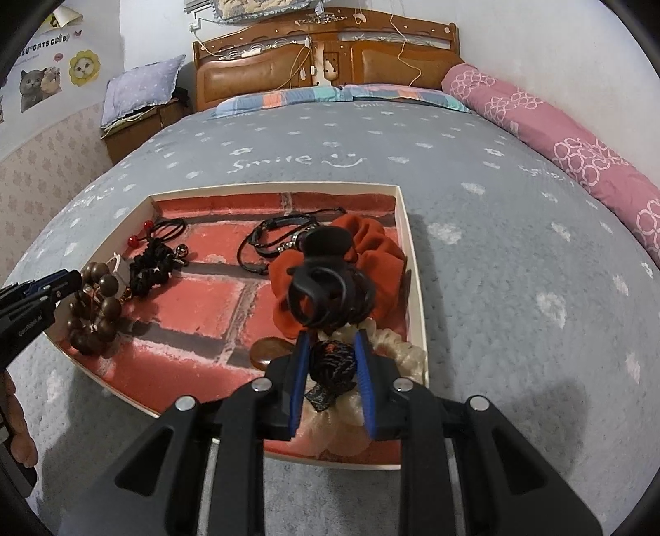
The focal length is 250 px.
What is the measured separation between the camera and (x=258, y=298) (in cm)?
18.9

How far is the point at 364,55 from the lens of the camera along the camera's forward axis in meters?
1.122

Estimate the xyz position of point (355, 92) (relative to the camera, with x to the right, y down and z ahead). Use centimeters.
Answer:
(12.0, -85.9, 100.8)

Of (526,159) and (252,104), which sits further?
(252,104)

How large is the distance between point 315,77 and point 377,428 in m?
1.677

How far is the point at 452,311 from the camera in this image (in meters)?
0.176

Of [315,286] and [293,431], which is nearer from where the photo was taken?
[293,431]

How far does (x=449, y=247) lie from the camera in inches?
9.01

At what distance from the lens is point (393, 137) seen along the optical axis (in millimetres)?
522

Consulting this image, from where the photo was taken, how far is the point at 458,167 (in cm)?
38.2

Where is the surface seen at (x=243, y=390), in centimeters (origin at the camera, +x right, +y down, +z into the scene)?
(-2.8, 3.8, 7.2)

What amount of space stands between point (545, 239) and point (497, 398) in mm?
228

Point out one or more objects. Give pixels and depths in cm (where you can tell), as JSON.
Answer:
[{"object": "cream scrunchie", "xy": [396, 350], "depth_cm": 12.4}, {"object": "dark knotted hair tie", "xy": [332, 360]}, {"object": "orange scrunchie", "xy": [371, 251], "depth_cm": 16.4}]

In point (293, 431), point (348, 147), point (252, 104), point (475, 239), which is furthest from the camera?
point (252, 104)

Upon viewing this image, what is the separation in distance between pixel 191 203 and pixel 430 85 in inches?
62.09

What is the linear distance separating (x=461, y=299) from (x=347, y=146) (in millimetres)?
391

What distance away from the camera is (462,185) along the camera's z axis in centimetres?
32.8

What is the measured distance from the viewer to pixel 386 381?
3.15 inches
